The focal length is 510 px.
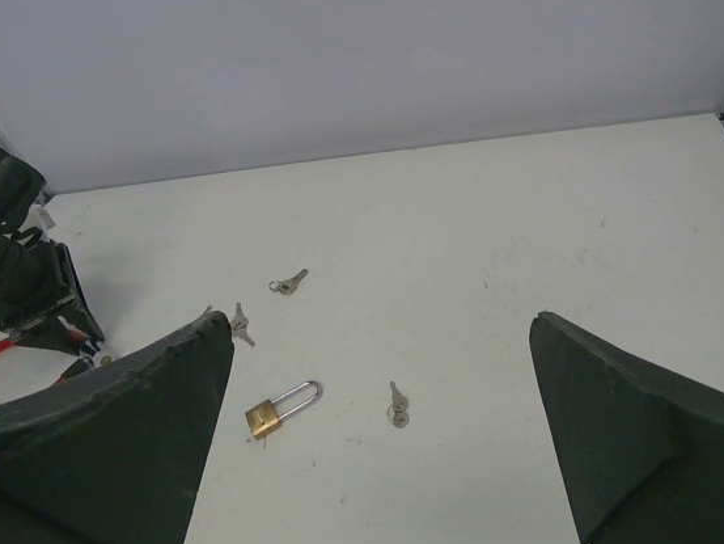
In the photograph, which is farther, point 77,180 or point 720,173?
point 77,180

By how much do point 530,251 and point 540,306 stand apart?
0.08 meters

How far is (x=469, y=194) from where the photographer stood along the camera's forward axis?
63.1cm

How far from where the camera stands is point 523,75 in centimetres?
67.2

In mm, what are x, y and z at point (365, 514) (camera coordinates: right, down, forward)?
(3, 186, 395)

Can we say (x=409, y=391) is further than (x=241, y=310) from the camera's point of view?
No

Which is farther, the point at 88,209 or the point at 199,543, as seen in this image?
the point at 88,209

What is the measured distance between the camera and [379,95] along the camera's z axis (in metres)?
0.73

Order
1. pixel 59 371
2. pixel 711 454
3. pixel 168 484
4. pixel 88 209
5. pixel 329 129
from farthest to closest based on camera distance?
pixel 88 209
pixel 329 129
pixel 59 371
pixel 168 484
pixel 711 454

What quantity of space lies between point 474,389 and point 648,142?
1.324ft

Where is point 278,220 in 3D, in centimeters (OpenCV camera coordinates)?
(-11.4, -7.0, 70.5)

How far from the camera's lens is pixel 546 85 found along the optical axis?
2.216ft

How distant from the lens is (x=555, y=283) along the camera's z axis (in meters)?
0.50

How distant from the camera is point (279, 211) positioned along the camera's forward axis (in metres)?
0.72

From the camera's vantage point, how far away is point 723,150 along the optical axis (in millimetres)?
561

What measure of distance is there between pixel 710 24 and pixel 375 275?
504 millimetres

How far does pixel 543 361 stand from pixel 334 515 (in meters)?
0.32

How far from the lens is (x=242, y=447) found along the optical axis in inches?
18.42

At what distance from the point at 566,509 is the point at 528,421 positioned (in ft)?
0.23

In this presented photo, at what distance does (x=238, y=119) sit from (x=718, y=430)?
83.1 cm

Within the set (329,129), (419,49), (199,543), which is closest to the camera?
(199,543)

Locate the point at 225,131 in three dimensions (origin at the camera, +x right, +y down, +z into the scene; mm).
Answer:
(-221, -229, 836)

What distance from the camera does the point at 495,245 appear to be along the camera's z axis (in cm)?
55.6
